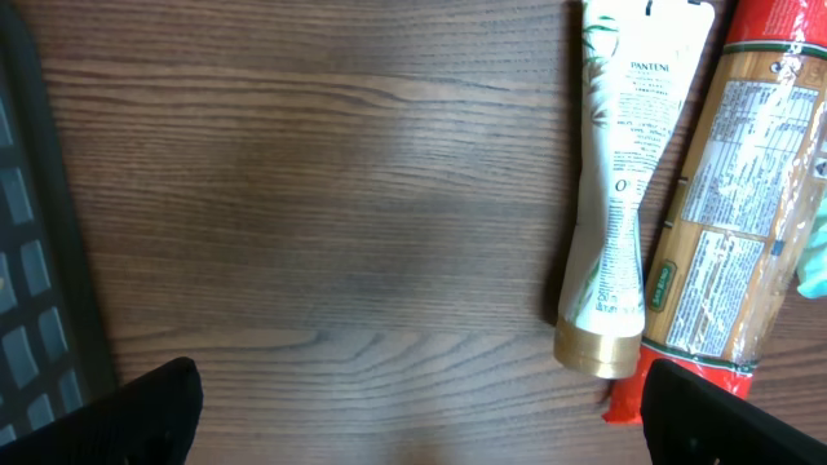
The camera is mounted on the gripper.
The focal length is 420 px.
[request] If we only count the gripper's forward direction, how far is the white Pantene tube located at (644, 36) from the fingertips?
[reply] 172 millimeters
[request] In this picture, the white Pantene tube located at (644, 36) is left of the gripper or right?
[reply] right
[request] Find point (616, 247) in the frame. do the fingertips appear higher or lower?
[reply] lower
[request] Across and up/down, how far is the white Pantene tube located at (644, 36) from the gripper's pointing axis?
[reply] right 121 millimeters, then up 69 millimeters
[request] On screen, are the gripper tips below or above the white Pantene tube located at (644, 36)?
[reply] below
